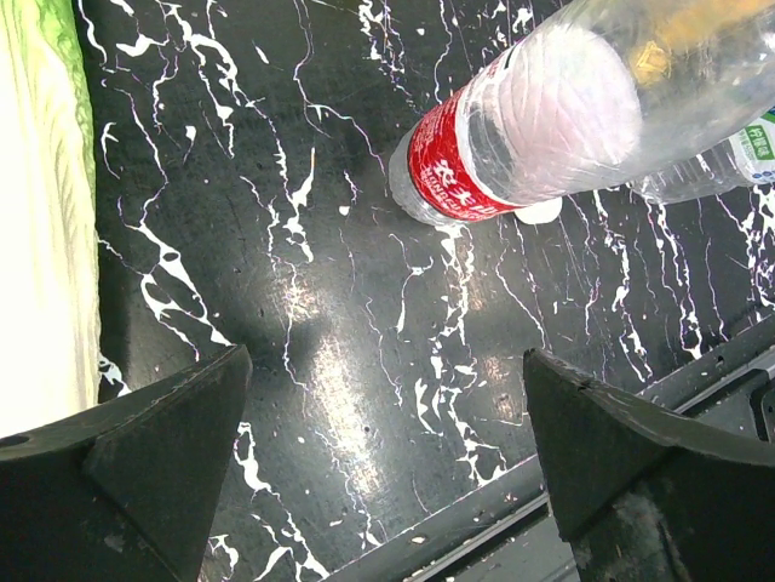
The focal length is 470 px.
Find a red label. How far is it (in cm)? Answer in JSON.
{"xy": [445, 184], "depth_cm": 22.2}
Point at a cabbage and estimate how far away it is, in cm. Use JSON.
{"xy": [50, 332], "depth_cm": 16.8}
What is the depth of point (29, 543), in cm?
6.1
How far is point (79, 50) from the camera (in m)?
0.191
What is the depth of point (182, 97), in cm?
24.4
